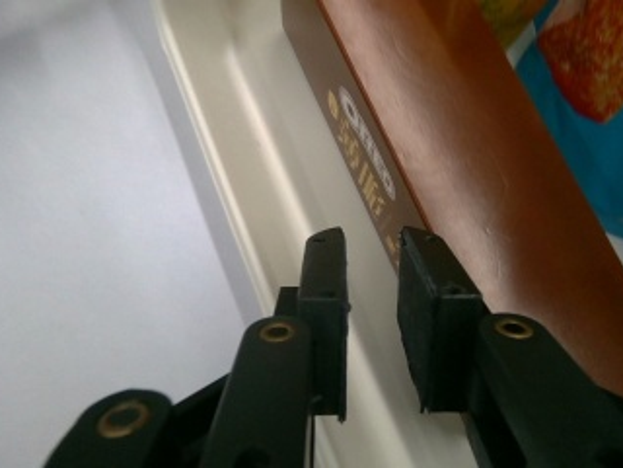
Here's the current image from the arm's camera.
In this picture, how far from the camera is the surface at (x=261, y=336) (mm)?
69 mm
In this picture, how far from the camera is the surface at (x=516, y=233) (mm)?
96 mm
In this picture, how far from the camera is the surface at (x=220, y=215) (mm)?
173 mm
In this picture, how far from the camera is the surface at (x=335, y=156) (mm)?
178 mm
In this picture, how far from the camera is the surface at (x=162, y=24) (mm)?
159 mm
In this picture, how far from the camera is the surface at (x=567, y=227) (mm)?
97 mm
